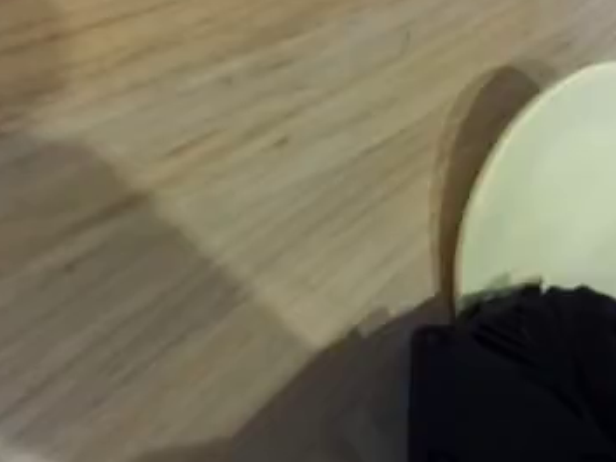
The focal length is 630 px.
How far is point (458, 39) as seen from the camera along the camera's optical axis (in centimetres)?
17.9

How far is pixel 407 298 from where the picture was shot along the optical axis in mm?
172

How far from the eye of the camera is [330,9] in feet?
0.48

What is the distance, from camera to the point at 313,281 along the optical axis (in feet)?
0.49

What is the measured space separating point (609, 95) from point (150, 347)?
148 mm

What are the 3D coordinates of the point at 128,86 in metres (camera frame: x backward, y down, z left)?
(-0.116, -0.025, 0.030)

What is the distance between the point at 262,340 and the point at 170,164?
43mm

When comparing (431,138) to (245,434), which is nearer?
(245,434)

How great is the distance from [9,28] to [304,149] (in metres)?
0.06

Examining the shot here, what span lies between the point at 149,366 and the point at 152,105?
4.8cm

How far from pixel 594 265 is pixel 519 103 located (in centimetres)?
5.9

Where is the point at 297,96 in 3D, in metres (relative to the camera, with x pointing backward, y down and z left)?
(-0.141, -0.029, 0.002)

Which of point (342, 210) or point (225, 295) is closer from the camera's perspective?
point (225, 295)

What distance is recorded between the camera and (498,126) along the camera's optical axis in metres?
0.19

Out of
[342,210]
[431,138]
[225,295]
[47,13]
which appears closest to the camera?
[47,13]

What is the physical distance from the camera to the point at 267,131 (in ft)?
0.45

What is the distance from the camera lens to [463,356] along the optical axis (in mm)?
148

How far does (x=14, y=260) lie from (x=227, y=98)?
0.160ft

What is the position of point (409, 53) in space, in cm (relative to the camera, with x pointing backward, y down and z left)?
(-16.5, -4.6, -2.7)

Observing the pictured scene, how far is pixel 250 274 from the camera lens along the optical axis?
13.6cm

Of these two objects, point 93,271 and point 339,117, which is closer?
point 93,271

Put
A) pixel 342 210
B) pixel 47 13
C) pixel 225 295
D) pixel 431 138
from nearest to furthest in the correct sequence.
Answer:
pixel 47 13, pixel 225 295, pixel 342 210, pixel 431 138

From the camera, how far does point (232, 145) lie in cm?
13.1
